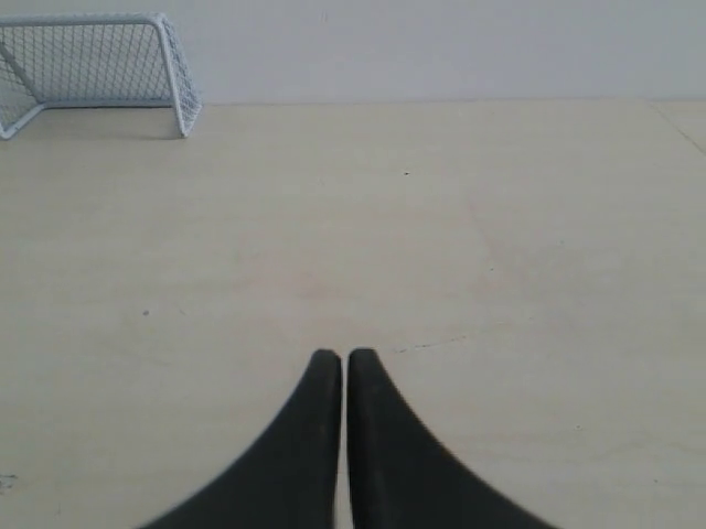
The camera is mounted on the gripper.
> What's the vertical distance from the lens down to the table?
26.7 cm
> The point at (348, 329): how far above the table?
0.0 cm
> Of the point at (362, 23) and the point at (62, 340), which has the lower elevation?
the point at (62, 340)
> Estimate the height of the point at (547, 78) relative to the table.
3.1 cm
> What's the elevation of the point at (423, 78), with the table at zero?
3.3 cm
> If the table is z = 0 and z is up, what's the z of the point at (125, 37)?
8.8 cm
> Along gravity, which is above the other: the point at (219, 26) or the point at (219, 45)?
the point at (219, 26)
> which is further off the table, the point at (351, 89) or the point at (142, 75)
the point at (142, 75)
